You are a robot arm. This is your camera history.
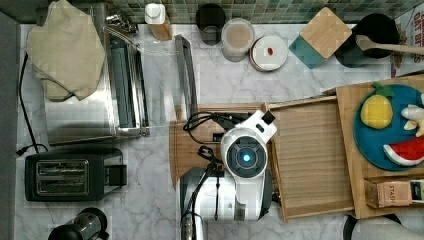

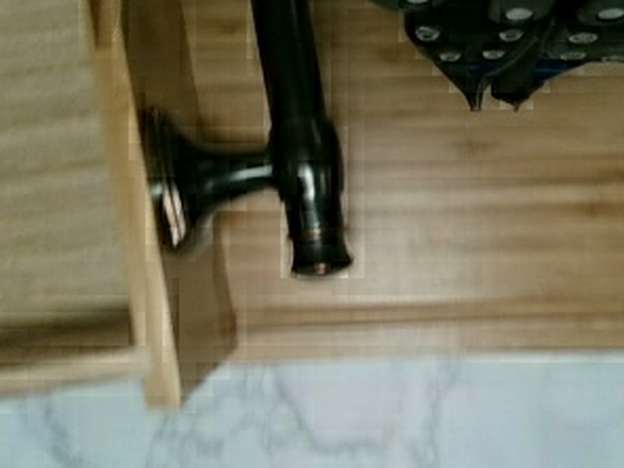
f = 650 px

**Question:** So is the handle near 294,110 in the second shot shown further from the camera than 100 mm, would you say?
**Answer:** Yes.

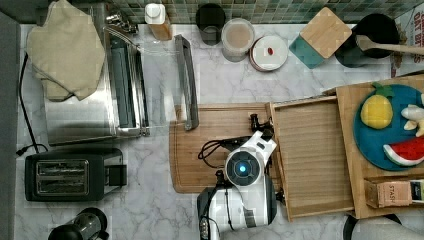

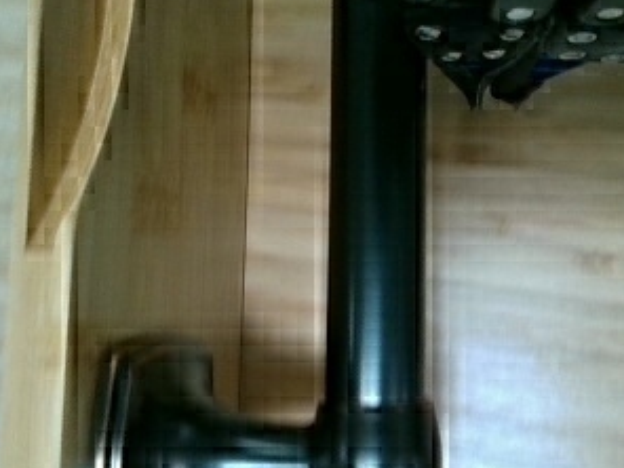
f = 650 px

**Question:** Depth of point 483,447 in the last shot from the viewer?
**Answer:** 188 mm, roughly.

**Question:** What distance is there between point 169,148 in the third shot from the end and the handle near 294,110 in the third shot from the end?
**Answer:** Just about 47 mm.

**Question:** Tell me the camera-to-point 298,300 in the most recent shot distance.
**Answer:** About 205 mm from the camera.

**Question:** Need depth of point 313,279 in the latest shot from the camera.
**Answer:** Maybe 204 mm.

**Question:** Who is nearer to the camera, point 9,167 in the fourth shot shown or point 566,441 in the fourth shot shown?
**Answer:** Should be point 566,441 in the fourth shot shown.

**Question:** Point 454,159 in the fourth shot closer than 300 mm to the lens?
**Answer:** Yes.

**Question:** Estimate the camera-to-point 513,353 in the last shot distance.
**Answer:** I'd estimate 189 mm.

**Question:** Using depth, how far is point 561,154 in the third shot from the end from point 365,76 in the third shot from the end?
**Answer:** Just about 99 mm.

